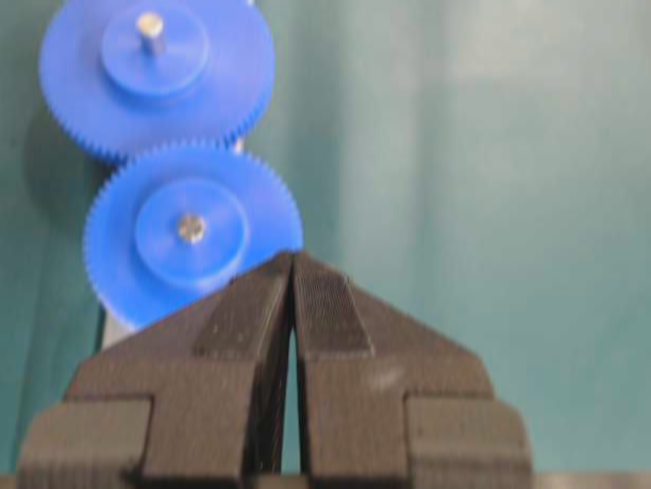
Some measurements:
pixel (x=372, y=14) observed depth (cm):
47
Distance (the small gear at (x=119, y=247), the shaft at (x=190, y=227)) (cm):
4
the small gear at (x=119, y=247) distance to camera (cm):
31
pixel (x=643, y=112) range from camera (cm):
45
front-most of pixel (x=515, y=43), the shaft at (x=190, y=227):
shaft at (x=190, y=227)
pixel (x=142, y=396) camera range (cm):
9
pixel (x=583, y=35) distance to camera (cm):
48
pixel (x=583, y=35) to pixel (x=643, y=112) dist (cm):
7
